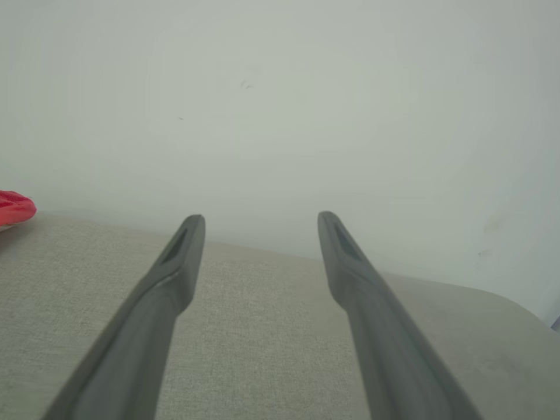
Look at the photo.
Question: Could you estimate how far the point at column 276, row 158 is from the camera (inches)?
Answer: 23.6in

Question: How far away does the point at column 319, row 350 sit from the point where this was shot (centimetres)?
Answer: 31.9cm

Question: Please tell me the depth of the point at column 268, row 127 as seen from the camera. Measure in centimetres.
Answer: 57.2cm

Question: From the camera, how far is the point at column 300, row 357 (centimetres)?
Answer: 30.3cm

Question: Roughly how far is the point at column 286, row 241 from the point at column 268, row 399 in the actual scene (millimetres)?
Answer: 445mm

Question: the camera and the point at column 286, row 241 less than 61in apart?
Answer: yes

